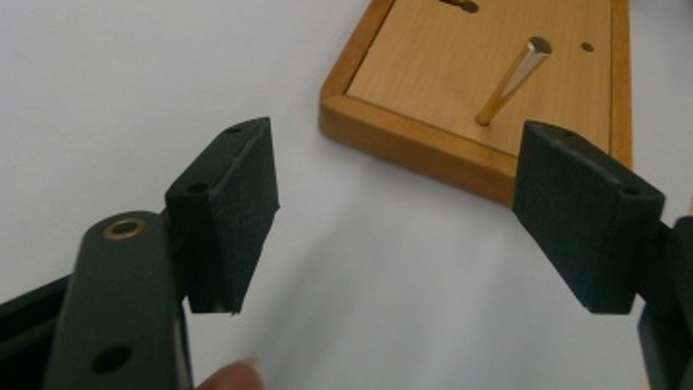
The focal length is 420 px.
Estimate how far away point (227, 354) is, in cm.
12.4
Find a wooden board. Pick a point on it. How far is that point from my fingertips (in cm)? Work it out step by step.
Where the fingertips would meet: at (387, 141), depth ≈ 10.8 cm
Wooden board: at (429, 54), depth ≈ 17.6 cm
Ahead = object depth - fingertip depth = 17.6 - 10.8 = 6.8 cm
Right of the fingertips ≈ 2.1 cm
Down from the fingertips ≈ -4.0 cm
Distance = √(ahead² + right² + down²) = √(6.8² + 2.1² + (-4.0)²) = 8.2 cm
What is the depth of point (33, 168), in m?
0.15
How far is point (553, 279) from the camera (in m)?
0.15
